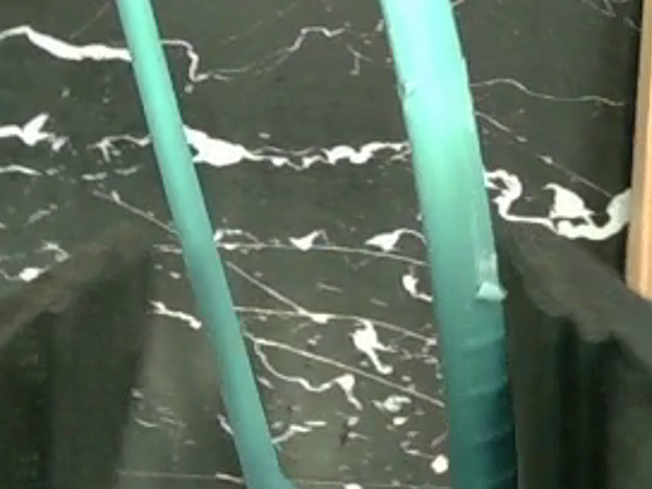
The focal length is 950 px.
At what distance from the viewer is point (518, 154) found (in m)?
0.413

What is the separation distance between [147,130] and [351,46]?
95 mm

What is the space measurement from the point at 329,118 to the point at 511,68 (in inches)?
3.53

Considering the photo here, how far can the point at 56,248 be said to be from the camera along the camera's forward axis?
367mm

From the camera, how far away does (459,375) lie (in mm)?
127

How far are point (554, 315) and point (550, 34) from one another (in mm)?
350

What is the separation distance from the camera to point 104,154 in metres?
0.377

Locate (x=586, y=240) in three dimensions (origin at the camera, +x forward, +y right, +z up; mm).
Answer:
(412, 115, 2)

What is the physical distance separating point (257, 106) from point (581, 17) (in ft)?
0.533

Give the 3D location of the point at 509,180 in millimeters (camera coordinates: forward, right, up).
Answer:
(410, 81, 28)

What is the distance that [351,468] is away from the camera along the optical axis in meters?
0.375

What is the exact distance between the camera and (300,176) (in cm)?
39.2

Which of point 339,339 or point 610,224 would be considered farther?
point 610,224

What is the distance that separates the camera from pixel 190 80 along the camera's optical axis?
390mm

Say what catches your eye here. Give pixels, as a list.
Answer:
- teal hanger (435, 149)

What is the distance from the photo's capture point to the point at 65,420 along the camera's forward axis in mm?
107

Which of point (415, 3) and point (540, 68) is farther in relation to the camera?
point (540, 68)
